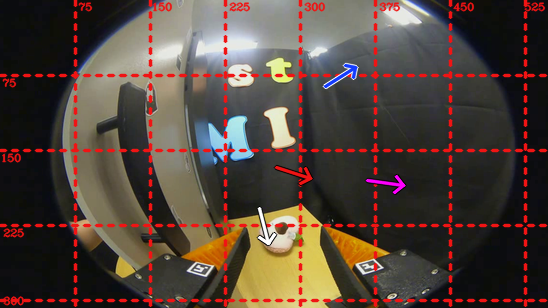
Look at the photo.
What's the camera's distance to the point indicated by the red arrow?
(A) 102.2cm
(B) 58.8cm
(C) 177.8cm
A
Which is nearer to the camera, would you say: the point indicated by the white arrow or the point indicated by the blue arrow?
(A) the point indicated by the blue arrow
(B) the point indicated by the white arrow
B
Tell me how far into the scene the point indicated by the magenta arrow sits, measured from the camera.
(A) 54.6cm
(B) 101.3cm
A
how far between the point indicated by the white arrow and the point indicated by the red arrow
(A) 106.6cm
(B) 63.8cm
B
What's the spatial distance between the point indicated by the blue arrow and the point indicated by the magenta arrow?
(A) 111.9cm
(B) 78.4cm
B
